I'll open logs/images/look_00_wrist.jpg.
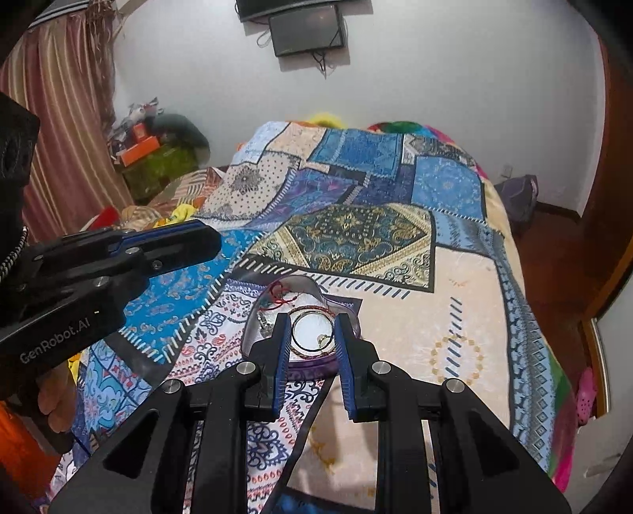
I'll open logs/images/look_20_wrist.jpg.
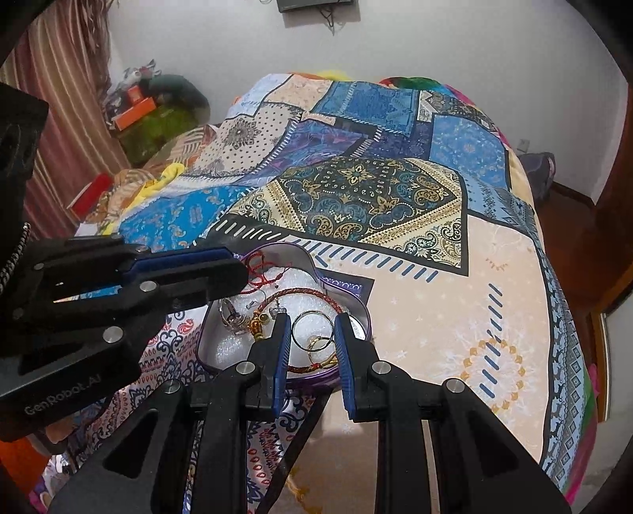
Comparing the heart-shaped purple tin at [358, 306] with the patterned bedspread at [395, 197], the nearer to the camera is the heart-shaped purple tin.
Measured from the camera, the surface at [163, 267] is 3.9 inches away.
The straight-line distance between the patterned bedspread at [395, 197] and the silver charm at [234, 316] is 7.0 inches.
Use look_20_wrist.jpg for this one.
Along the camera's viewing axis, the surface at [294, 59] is 40.6 inches out.
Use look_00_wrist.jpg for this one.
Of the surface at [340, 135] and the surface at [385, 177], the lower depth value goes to the surface at [385, 177].
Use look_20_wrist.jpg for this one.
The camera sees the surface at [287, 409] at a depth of 4.9 inches.
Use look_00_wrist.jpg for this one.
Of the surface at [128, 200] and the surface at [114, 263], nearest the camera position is the surface at [114, 263].
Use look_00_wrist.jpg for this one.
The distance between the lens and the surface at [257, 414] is 2.6 inches.
